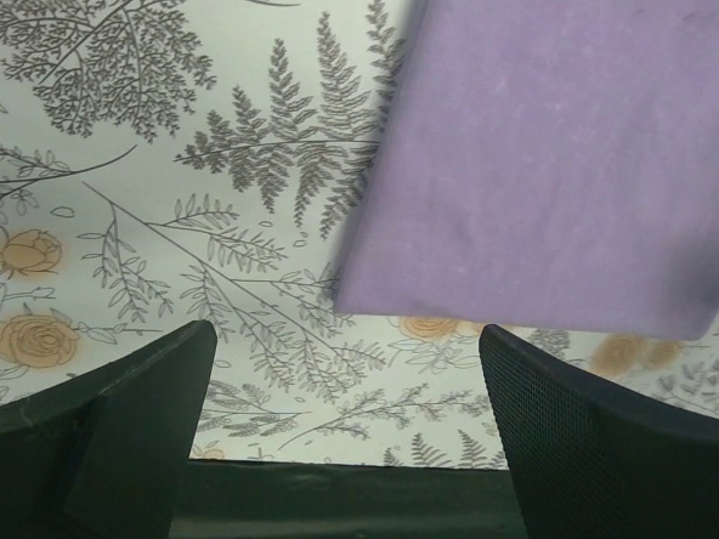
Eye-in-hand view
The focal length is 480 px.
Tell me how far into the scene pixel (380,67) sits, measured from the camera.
173 mm
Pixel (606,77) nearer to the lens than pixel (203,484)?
yes
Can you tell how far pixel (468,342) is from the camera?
258 mm
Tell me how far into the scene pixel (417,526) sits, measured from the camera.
335 mm
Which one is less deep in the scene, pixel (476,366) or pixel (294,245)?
pixel (294,245)
